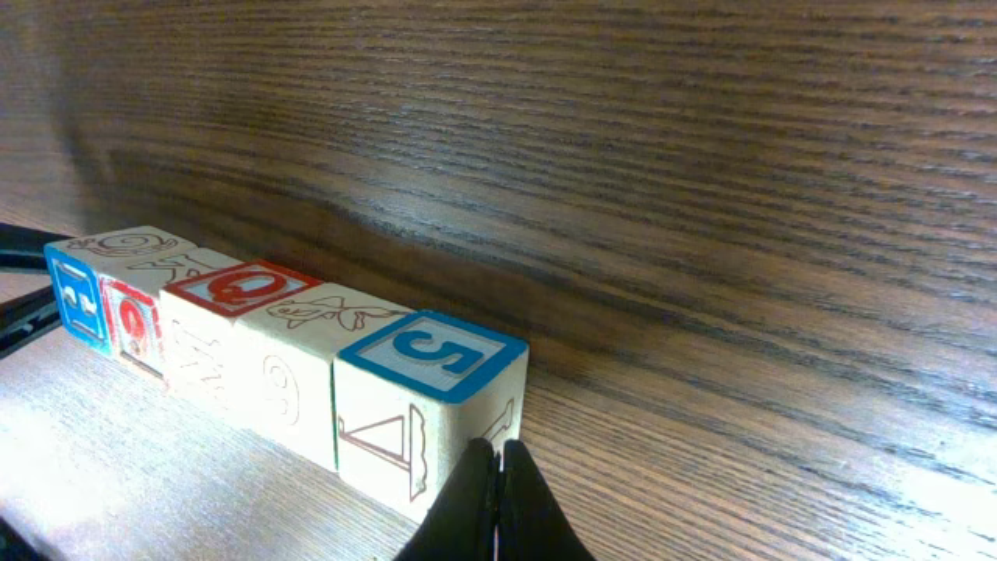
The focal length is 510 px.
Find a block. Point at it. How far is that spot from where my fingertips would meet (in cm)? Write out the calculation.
Where the fingertips would meet: pixel (492, 464), depth ≈ 9.5 cm
Block: pixel (430, 374), depth ≈ 9.6 cm
Forward = object depth − fingertip depth = 9.6 − 9.5 = 0.1 cm
Right of the fingertips ≈ -1.2 cm
Down from the fingertips ≈ -1.7 cm
Distance = √(forward² + right² + down²) = √(0.1² + (-1.2)² + (-1.7)²) = 2.1 cm
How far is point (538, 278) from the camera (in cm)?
10.3
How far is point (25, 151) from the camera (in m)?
0.21
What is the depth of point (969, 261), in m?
0.07
